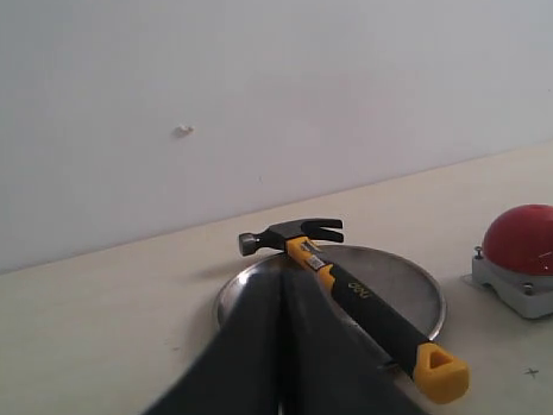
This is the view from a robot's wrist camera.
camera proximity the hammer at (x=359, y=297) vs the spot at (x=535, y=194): the hammer at (x=359, y=297)
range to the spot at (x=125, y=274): 639 mm
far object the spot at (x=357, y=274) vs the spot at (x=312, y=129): the spot at (x=312, y=129)
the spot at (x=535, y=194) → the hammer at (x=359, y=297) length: 391 mm
